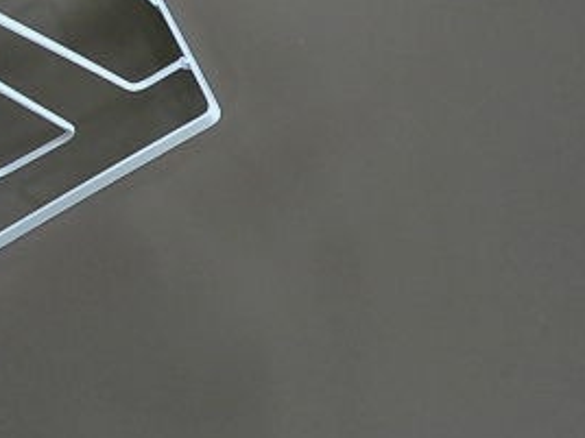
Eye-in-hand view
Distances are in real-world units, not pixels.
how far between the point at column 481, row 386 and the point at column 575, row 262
6.3 centimetres.
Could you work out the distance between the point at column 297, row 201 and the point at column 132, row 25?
11.4 centimetres.
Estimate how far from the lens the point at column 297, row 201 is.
43.8 centimetres.
